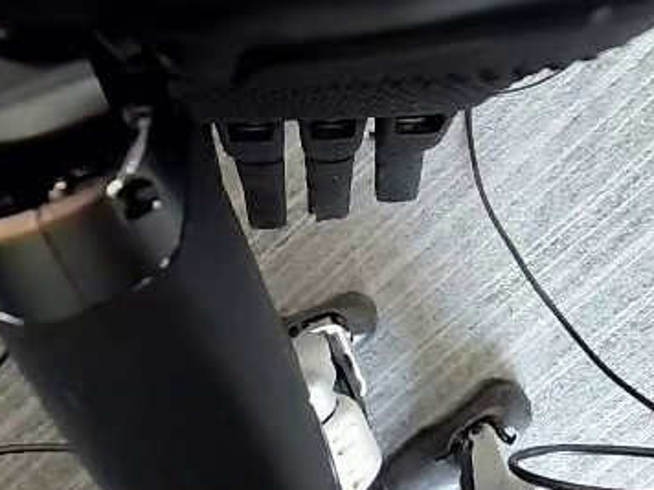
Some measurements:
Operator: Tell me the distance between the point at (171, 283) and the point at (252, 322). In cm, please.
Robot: 2.0cm
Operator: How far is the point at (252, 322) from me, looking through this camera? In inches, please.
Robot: 3.5in
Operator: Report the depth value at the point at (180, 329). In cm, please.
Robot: 7.6cm
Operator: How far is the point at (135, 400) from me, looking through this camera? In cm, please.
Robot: 7.6cm
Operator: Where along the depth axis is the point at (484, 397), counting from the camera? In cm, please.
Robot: 62.9cm
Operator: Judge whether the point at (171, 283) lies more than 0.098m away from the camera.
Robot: nope
